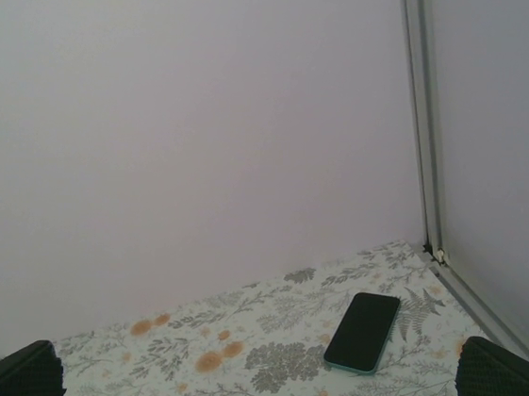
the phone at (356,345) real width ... 2.7 in
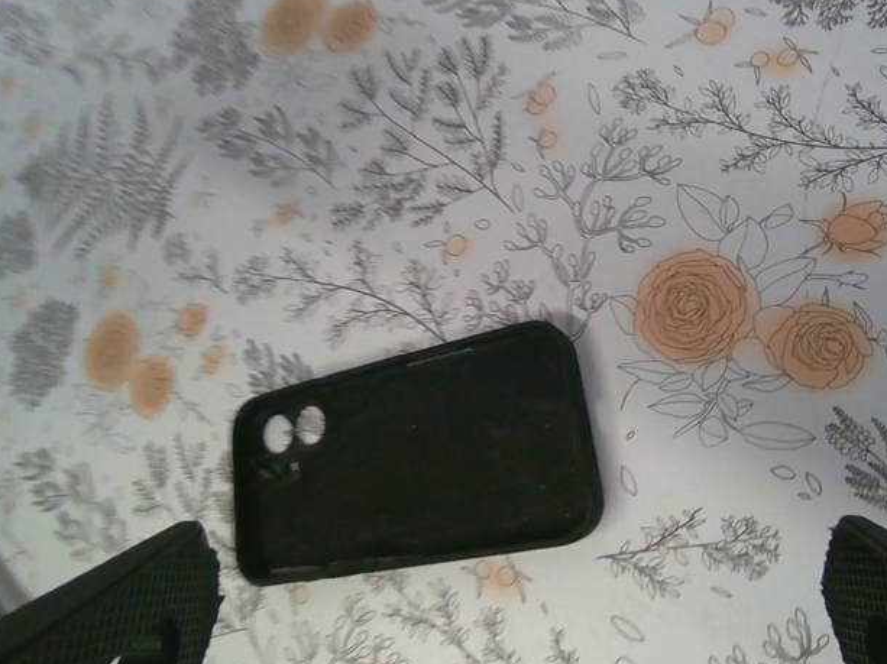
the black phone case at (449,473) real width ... 3.0 in
